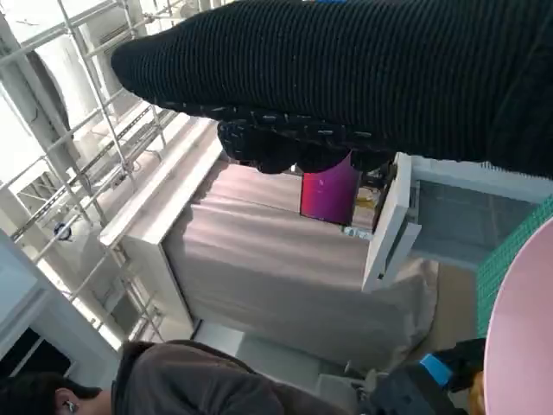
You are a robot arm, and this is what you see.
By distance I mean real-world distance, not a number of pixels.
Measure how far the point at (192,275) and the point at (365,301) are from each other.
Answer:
178 cm
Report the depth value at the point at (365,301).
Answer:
300 cm
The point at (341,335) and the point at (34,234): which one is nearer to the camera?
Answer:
The point at (34,234)
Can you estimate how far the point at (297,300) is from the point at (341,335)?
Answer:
63 cm
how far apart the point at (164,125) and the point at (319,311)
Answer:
252 cm
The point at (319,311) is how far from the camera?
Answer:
333 cm
